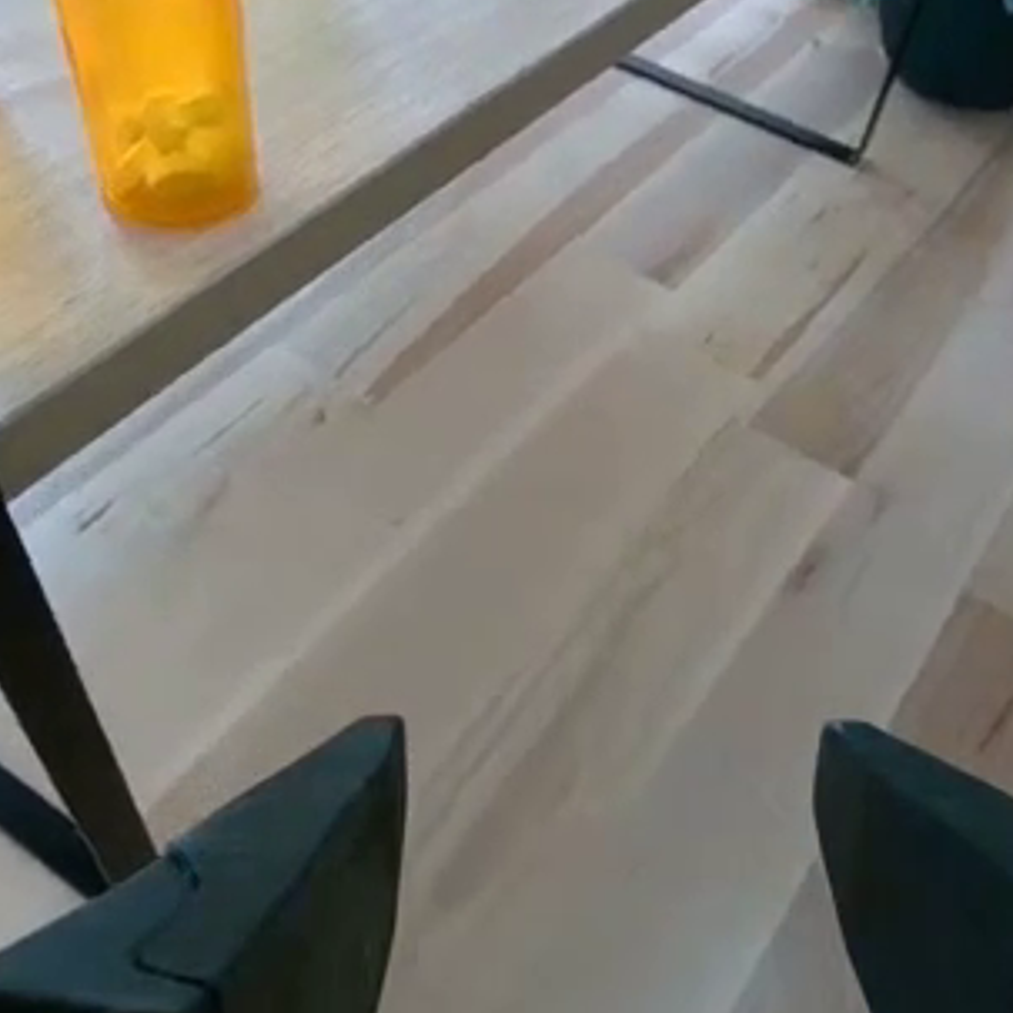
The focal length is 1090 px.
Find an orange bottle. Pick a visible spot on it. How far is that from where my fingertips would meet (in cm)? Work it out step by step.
Where the fingertips would meet: at (633, 774), depth ~ 11.0 cm
Orange bottle: at (172, 128), depth ~ 14.7 cm
Forward = object depth - fingertip depth = 14.7 - 11.0 = 3.7 cm
Right of the fingertips ~ -5.9 cm
Down from the fingertips ~ -8.1 cm
Distance = sqrt(forward**2 + right**2 + down**2) = sqrt(3.7**2 + (-5.9)**2 + (-8.1)**2) = 10.7 cm
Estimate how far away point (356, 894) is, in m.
0.084
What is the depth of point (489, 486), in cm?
32.9
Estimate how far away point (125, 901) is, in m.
0.067
